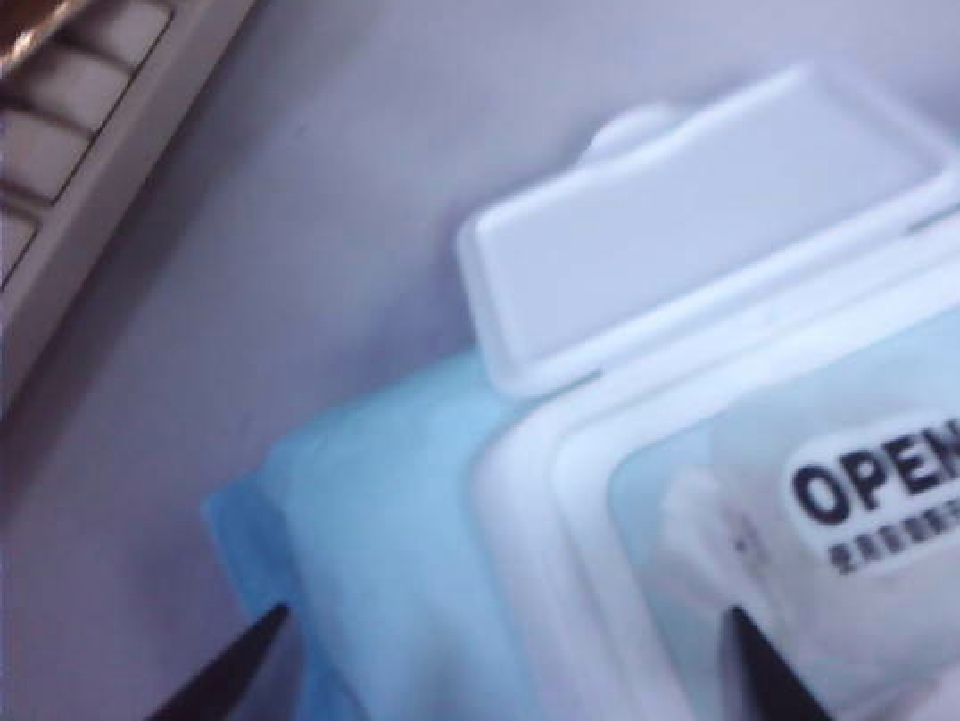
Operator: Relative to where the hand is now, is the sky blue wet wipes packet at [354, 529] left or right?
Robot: Easy: left.
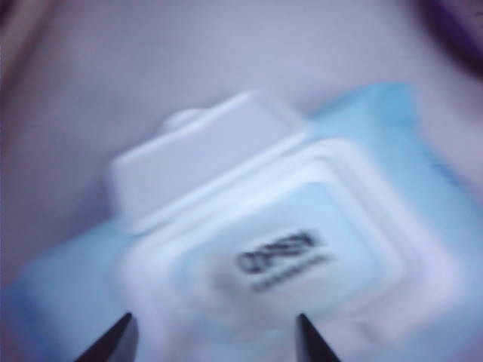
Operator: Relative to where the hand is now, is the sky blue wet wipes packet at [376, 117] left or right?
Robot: Easy: right.
